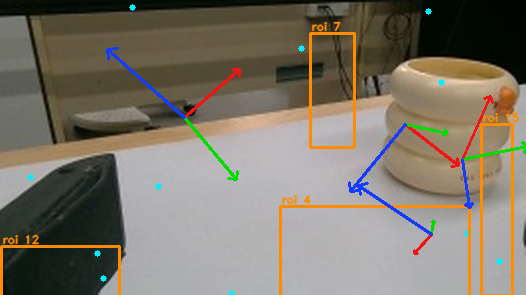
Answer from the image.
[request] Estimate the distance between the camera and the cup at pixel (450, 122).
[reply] Depth: 13 inches.
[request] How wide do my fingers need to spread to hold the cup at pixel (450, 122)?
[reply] 4 inches, roughly.
